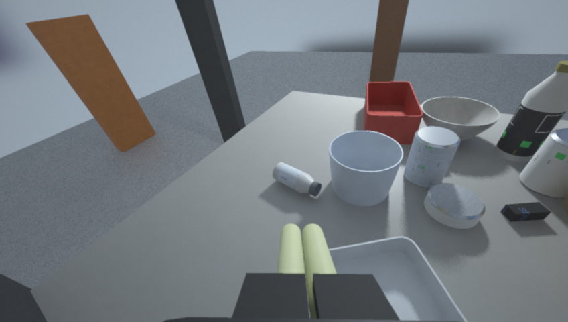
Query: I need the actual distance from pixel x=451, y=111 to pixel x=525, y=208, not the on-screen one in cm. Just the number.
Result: 33.0
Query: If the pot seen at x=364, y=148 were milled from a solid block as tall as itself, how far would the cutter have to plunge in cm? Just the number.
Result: 9.6
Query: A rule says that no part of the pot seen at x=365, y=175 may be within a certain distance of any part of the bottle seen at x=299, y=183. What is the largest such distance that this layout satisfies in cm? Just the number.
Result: 2.5
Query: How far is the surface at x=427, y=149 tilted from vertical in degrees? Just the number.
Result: 1
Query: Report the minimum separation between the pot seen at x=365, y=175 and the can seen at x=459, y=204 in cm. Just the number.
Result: 6.1
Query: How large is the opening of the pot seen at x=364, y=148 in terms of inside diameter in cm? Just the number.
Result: 13.2
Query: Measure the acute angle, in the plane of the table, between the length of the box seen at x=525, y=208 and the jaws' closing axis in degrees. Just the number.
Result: 2
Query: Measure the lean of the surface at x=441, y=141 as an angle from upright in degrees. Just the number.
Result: 89
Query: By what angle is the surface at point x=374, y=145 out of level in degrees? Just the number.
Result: 86
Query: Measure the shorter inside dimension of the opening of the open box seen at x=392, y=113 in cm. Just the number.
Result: 12.4
